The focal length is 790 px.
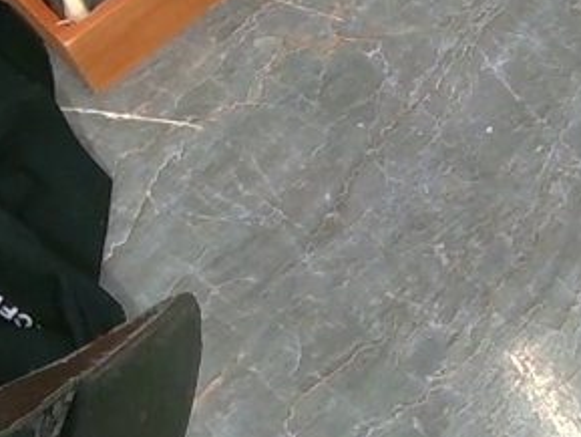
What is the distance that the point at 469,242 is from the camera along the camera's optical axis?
36.0cm

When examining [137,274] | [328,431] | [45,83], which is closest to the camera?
[328,431]

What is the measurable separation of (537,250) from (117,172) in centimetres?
19.8

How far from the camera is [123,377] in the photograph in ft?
0.37

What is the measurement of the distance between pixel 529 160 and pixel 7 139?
237mm

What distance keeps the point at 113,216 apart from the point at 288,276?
8.4cm

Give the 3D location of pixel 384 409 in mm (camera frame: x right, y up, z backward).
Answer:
(41, -83, -342)

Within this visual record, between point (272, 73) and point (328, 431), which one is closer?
point (328, 431)

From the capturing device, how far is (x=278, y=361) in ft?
1.15

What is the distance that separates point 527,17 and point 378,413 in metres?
0.21

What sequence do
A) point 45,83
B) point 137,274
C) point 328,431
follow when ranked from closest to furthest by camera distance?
point 328,431
point 137,274
point 45,83

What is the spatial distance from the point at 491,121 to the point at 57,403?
31.4 centimetres

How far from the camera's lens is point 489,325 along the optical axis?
0.35 meters

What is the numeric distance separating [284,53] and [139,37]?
0.223ft

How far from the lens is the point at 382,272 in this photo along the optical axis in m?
0.36

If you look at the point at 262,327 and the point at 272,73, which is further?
the point at 272,73

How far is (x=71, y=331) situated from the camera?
34.5 centimetres

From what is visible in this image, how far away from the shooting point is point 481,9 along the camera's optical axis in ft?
1.29

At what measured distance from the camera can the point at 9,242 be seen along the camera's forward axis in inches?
13.55

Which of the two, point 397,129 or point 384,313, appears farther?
point 397,129

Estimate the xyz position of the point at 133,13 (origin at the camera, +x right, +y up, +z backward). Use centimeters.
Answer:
(-6.8, 9.1, -36.1)

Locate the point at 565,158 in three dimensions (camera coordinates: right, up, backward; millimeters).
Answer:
(134, 29, -369)

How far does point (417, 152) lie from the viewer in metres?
0.37
